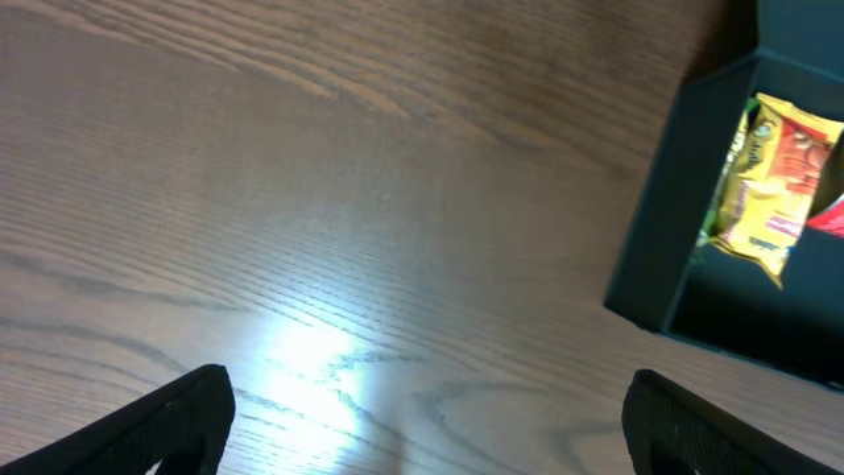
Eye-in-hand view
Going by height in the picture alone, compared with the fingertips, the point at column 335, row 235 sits higher.
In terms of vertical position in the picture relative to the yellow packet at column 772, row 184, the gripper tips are further down.
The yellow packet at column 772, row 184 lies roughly 29.9 cm from the fingertips.
